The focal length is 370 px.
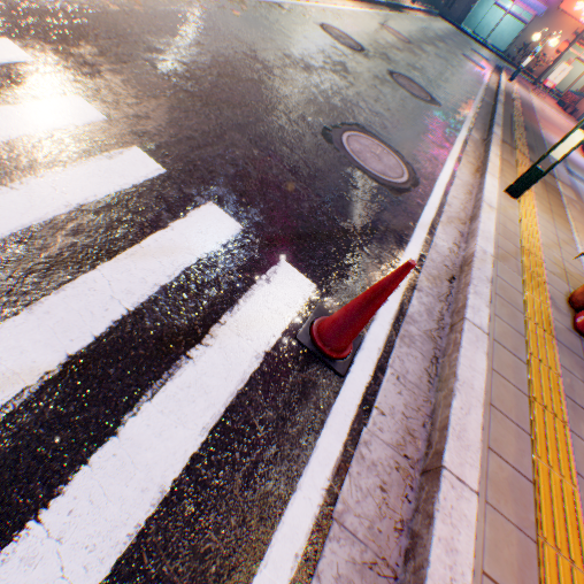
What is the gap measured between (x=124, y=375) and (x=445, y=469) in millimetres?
1759

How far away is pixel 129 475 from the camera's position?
1.58 metres

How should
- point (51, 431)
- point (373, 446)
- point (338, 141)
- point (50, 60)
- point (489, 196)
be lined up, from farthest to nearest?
point (489, 196)
point (338, 141)
point (50, 60)
point (373, 446)
point (51, 431)

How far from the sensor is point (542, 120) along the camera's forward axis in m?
13.8

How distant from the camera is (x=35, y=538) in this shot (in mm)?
1338

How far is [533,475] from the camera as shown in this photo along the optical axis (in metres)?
2.42

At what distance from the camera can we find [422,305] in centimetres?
331

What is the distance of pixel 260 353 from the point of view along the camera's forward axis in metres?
2.24

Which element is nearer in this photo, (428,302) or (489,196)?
(428,302)

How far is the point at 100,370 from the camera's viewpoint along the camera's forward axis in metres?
1.75

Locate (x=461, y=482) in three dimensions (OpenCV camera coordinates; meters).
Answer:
(0.90, 1.01, 2.13)

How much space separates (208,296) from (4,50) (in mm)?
2736

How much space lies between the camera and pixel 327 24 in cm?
866

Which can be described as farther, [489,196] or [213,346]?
[489,196]

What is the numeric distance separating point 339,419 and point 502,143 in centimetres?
832

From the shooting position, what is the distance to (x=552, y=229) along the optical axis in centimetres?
576

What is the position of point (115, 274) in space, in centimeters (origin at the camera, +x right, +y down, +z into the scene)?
(-102, -11, 207)

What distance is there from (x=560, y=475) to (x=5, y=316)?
3320 millimetres

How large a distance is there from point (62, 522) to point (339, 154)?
422cm

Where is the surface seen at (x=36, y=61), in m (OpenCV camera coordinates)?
(-2.15, -1.94, 2.82)

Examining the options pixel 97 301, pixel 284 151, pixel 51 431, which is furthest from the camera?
pixel 284 151

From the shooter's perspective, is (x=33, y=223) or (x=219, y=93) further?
(x=219, y=93)

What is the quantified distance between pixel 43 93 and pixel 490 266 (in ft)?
14.4
